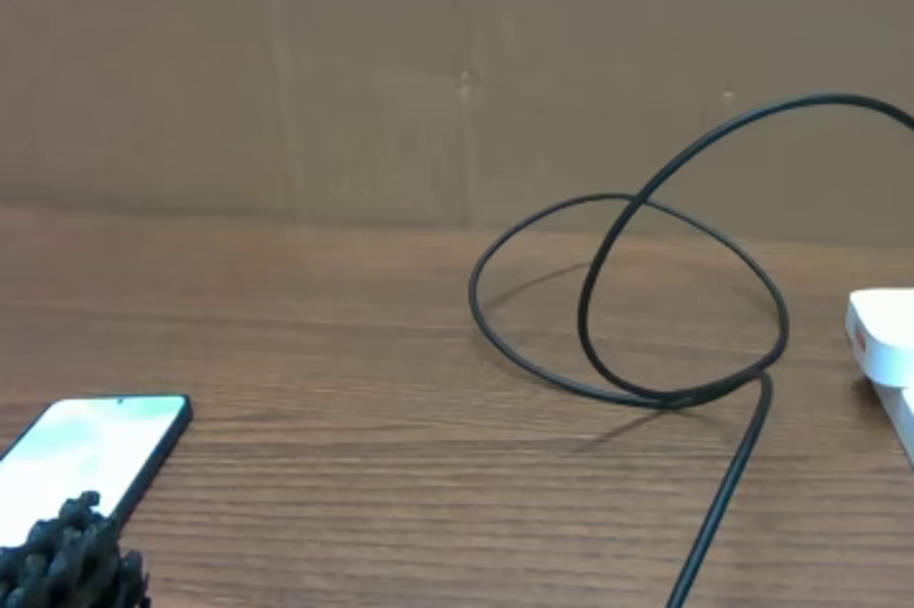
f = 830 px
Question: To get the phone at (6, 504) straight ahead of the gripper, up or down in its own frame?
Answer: Move down.

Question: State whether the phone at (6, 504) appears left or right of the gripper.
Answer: For the phone at (6, 504), it's left.

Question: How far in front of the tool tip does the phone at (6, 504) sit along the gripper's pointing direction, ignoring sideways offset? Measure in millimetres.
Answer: Roughly 210 millimetres ahead of the tips.

